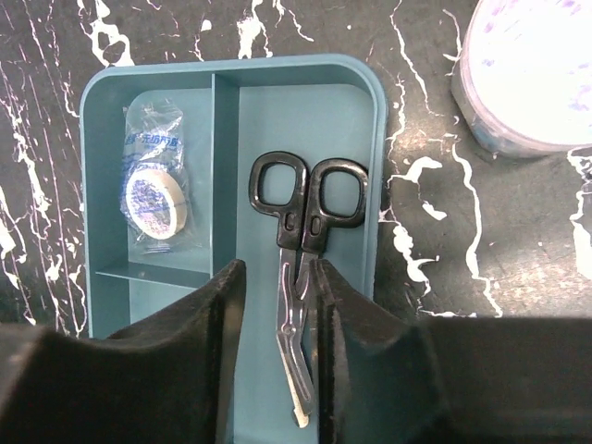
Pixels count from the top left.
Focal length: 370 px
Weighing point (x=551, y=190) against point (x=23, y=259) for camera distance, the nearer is point (x=551, y=190).
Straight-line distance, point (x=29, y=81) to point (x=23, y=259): 121 mm.
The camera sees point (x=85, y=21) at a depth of 213 mm.
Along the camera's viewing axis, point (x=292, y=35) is 176 mm out.
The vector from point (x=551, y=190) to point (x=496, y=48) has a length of 72 mm.
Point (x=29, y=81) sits 233 mm from the camera.
